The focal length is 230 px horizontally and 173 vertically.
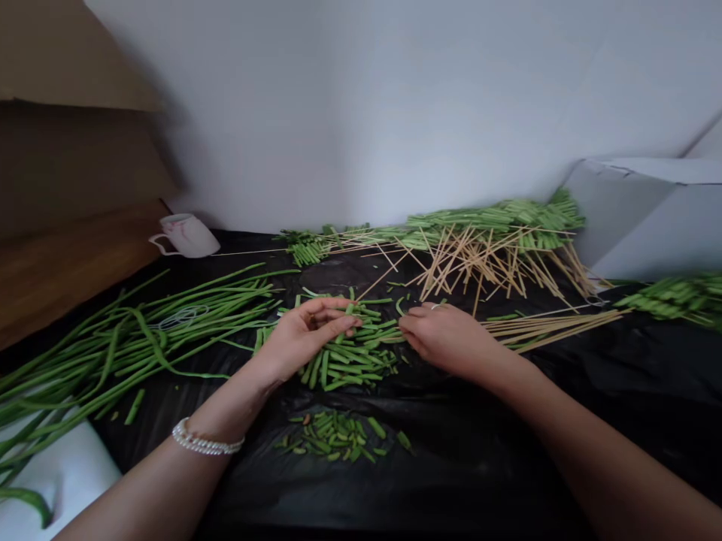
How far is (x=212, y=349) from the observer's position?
1.103 feet

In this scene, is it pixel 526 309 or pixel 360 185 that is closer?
pixel 526 309

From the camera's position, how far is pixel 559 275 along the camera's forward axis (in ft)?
1.45

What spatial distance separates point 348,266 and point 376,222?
0.21 metres

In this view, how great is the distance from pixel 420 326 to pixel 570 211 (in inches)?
18.69

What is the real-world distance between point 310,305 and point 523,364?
21.8cm

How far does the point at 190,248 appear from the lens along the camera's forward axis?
0.54 metres

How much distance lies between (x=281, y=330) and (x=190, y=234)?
45.6 cm

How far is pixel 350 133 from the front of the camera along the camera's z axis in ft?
1.82

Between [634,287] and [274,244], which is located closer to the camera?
[634,287]

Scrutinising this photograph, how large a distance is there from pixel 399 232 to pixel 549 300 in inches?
13.12

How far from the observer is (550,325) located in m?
0.34

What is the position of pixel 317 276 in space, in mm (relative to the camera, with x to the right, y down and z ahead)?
(-91, 17, 486)

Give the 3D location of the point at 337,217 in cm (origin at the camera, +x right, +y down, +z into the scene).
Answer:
(-6.3, -18.7, 63.0)

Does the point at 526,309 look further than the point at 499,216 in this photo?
No

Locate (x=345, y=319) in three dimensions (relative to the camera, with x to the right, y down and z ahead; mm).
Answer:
(-18, 74, 262)

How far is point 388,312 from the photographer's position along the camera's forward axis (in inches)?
15.21

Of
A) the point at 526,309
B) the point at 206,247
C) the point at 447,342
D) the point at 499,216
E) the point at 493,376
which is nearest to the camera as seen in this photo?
the point at 493,376

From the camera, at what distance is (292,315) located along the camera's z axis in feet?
0.84

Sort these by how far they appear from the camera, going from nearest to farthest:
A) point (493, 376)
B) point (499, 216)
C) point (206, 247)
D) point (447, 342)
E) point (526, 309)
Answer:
point (493, 376), point (447, 342), point (526, 309), point (499, 216), point (206, 247)

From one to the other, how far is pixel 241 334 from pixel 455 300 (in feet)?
1.17

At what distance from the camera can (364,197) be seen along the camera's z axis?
0.61m

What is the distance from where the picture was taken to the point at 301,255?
1.747ft
